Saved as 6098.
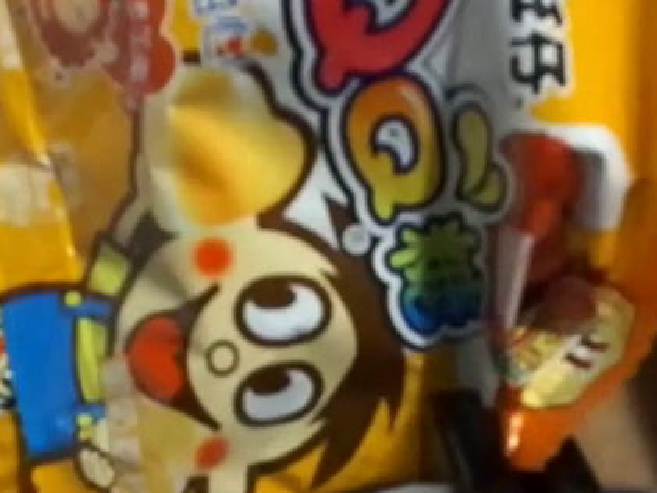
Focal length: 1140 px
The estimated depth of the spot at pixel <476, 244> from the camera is 161 millimetres.
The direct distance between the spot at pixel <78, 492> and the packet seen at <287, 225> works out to 52 millimetres.
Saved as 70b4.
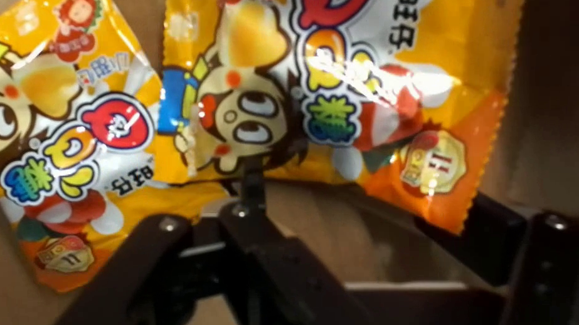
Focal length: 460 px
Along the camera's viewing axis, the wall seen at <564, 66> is 150 millimetres out.
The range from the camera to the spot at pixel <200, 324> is 196 millimetres.
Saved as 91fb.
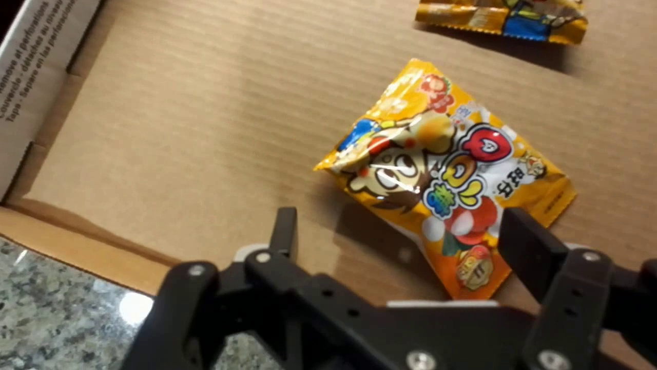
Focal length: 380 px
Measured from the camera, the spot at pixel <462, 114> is 183 millimetres away.
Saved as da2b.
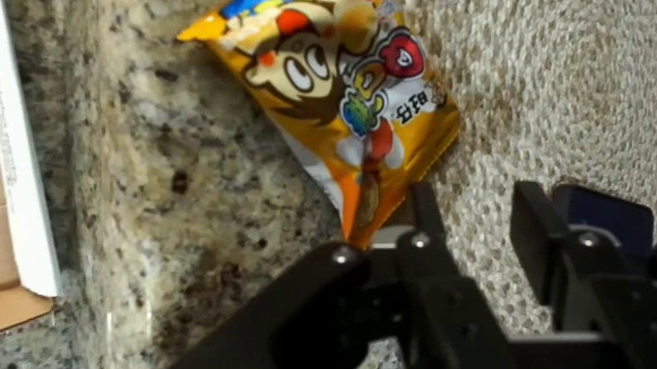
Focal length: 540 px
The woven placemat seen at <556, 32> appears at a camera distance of 351 millimetres.
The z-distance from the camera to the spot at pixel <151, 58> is 179 millimetres.
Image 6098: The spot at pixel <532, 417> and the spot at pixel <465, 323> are 20 millimetres apart.
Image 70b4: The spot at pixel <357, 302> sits 83 millimetres from the camera.
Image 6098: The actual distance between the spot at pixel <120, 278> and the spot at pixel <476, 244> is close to 53 millimetres.
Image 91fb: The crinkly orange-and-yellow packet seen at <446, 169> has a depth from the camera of 181 millimetres.
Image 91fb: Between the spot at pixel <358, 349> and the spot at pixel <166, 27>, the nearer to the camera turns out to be the spot at pixel <358, 349>.
